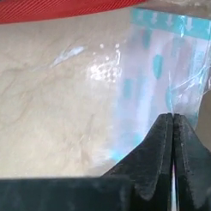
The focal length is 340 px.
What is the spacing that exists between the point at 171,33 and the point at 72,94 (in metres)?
0.078

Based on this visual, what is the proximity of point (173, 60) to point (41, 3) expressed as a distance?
72 millimetres

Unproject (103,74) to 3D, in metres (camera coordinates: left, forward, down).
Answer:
(0.001, 0.208, -0.019)

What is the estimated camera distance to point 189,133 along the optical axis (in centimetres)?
11.5

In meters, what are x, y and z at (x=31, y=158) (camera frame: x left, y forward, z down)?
(0.049, 0.249, 0.036)

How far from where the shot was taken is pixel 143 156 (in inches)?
3.82

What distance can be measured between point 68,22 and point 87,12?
0.093ft

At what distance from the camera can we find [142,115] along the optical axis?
195mm

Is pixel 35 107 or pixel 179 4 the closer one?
pixel 179 4

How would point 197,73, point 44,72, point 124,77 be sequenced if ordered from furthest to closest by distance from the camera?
point 44,72 > point 124,77 > point 197,73

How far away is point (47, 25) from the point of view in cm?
21.8

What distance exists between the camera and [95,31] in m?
0.203

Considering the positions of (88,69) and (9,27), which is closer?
(88,69)

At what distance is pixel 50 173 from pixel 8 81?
0.223ft

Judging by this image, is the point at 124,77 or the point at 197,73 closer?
the point at 197,73

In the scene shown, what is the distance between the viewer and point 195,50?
16.7 centimetres

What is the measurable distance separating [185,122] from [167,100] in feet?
0.163

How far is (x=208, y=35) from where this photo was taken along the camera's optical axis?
0.162 meters

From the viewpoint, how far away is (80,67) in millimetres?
214

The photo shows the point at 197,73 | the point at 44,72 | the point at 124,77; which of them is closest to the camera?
the point at 197,73

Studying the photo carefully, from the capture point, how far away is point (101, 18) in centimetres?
20.0

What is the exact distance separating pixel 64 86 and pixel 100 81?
0.087 ft

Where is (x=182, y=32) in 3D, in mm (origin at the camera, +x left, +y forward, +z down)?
(-40, 172, -39)
